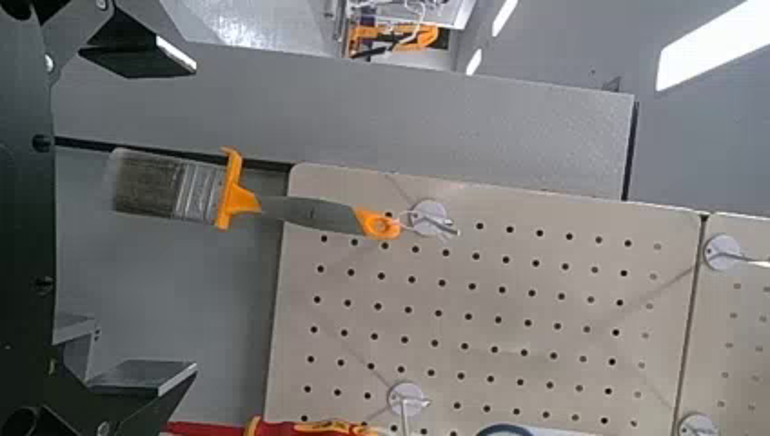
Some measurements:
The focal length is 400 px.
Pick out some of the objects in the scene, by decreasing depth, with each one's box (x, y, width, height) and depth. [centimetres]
1. beige pegboard: [679, 214, 91, 222], 38.2 cm
2. metal pegboard hook: [703, 234, 67, 37], 37.7 cm
3. beige pegboard: [267, 164, 432, 272], 37.4 cm
4. metal pegboard hook: [389, 382, 43, 54], 37.1 cm
5. metal pegboard hook: [398, 200, 63, 40], 36.8 cm
6. orange tool: [107, 149, 294, 91], 32.2 cm

